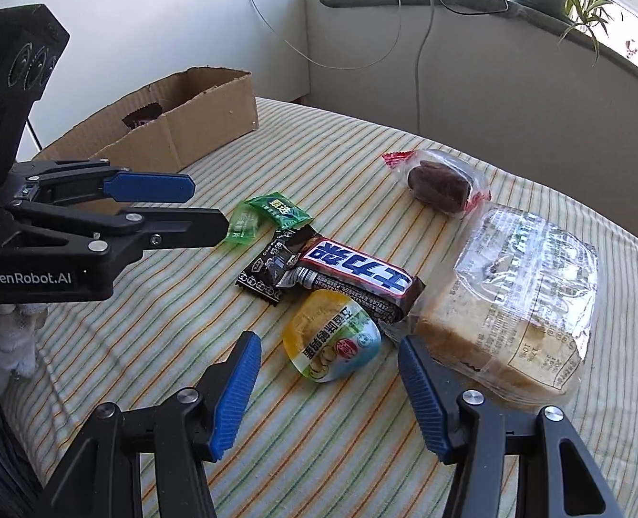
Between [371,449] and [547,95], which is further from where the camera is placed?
[547,95]

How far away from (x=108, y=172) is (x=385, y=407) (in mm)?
194

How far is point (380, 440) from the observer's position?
0.11 meters

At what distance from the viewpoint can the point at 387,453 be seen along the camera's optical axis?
10.3 cm

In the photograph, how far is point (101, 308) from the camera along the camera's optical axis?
5.96 inches

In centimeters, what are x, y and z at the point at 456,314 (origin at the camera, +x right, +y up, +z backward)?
(5.5, -2.2, -10.7)

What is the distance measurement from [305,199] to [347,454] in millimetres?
162

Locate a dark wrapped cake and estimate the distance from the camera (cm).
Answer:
(439, 183), 17.7 cm

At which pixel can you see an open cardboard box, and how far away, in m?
(181,111), 0.204 m

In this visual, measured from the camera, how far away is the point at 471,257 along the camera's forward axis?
0.13 meters

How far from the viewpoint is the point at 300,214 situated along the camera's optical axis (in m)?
0.19

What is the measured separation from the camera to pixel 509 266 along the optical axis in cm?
11.6

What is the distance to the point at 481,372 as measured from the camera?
9.9cm

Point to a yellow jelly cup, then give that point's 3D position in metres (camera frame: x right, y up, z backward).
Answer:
(332, 342), at (0.006, -0.036, -0.122)

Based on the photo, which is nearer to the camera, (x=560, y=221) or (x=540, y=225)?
(x=540, y=225)

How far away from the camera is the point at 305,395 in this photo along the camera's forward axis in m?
0.12

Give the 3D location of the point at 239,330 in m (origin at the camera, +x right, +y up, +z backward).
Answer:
(-0.041, -0.037, -0.146)

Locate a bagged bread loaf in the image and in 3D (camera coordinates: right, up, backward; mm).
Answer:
(515, 307), at (78, -19, -97)

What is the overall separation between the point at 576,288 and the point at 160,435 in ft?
0.55

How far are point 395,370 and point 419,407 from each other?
1.77 inches

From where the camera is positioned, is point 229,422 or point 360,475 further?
point 360,475

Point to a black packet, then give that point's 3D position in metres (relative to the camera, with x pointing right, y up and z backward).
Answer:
(272, 263), at (-0.025, -0.003, -0.158)
